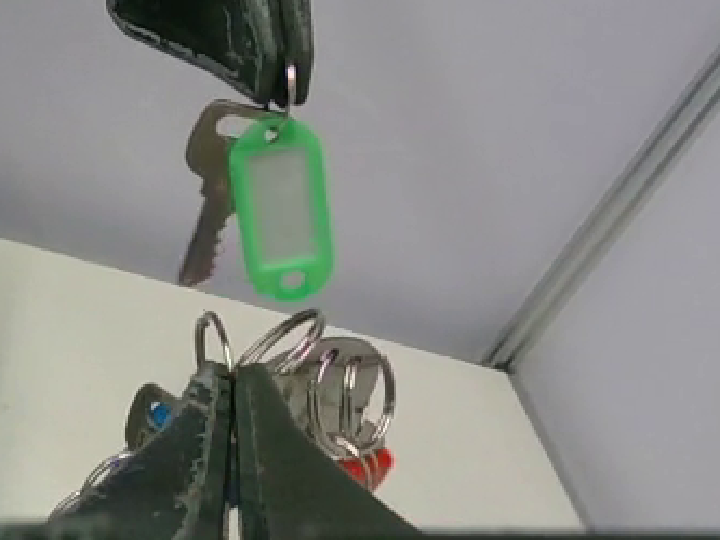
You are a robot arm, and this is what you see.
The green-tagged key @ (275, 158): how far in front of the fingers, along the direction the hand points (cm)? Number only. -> 6.0
